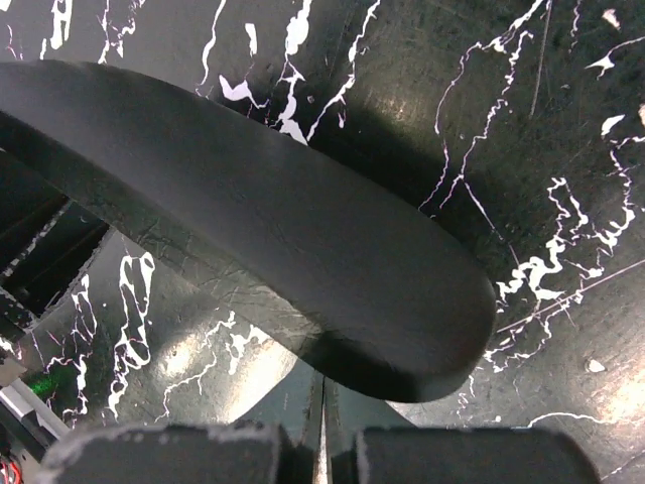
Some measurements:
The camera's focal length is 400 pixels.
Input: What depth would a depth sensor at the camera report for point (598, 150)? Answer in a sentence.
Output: The camera is separated from point (598, 150) by 11.2 cm.
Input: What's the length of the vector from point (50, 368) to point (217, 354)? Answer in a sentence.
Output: Measured in 3D, the distance from point (50, 368) to point (217, 354) is 21.7 cm.
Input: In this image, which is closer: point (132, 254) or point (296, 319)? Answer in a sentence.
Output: Between point (296, 319) and point (132, 254), the nearer to the camera turns out to be point (296, 319).
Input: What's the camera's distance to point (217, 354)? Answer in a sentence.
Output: From the lens, point (217, 354) is about 22.8 cm away.
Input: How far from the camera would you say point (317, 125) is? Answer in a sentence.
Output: The depth of point (317, 125) is 14.7 cm.
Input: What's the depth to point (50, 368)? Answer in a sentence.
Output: The distance between the lens and point (50, 368) is 34.3 cm.
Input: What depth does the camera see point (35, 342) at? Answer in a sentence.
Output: From the lens, point (35, 342) is about 33.8 cm away.
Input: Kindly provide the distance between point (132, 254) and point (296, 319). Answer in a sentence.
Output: In the real scene, point (132, 254) and point (296, 319) are separated by 18.9 cm, point to point.
